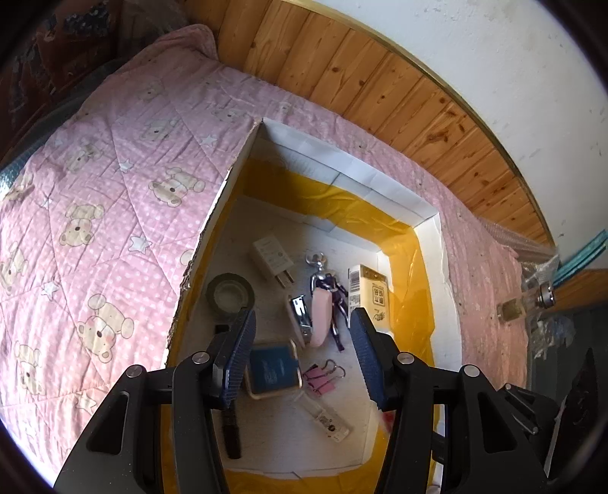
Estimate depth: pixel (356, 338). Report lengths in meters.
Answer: Around 0.106 meters.
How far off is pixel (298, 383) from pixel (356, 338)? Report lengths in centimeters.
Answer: Roughly 11.4 centimeters in a straight line.
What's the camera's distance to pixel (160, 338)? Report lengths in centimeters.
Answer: 18.1 centimeters, roughly.
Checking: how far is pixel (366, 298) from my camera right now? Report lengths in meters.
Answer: Depth: 0.253 meters.
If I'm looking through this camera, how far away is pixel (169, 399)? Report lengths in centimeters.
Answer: Its depth is about 6.3 centimeters.
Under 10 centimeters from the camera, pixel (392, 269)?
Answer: no
